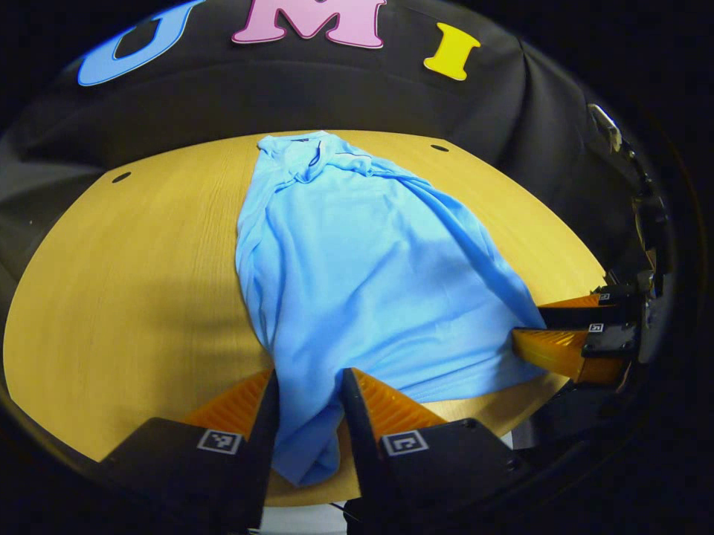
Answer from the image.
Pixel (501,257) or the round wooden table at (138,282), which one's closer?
The round wooden table at (138,282)
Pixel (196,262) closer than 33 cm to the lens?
Yes
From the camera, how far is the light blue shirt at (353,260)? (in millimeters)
215 mm
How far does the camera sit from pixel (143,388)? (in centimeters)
9.8 cm
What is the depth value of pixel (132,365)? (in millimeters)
107 mm
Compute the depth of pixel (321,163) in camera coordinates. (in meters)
0.344 m
